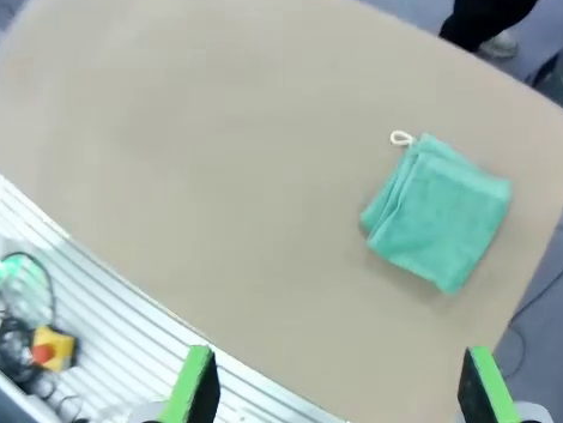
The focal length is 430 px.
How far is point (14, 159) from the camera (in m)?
0.668
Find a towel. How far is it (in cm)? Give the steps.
Location: (436, 212)
Edge pixels: (384, 184), (488, 242)
Size in pixels = √((488 − 384)² + (242 − 184)²) = 119 px
Physical size ≈ 17.3 cm
Distance from the camera = focal length × physical size ÷ size in pixels = 430 × 17.3 ÷ 119 = 62.5 cm
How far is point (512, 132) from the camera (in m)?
0.643
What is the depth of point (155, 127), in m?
0.662
